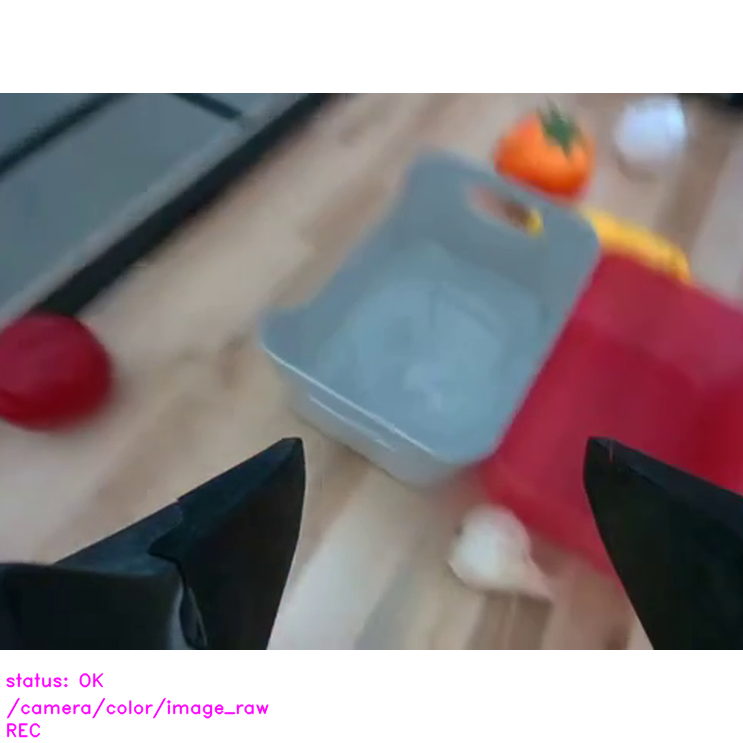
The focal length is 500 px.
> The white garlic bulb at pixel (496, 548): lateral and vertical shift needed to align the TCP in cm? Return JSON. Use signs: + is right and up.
{"right_cm": 3.9, "up_cm": -11.6}
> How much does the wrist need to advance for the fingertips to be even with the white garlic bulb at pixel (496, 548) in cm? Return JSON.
{"value_cm": 11.6}
